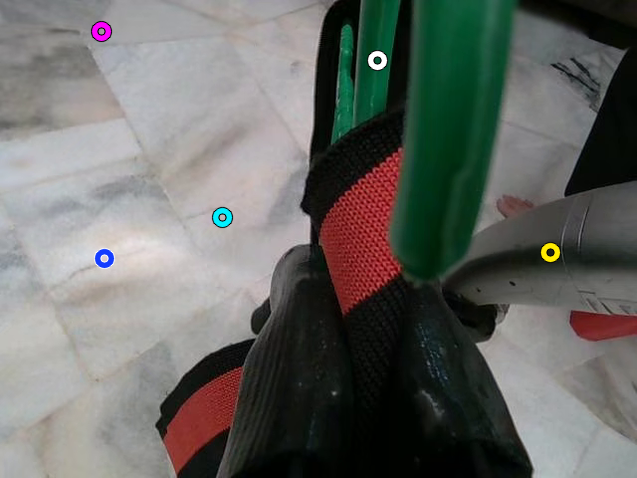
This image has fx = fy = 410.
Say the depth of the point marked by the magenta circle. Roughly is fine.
100 cm
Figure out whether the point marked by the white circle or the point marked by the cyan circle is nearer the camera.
The point marked by the white circle
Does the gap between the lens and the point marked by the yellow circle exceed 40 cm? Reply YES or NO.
NO
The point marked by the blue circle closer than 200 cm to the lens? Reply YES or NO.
YES
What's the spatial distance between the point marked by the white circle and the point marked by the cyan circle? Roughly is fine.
81 cm
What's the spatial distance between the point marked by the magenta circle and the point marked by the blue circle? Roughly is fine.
60 cm
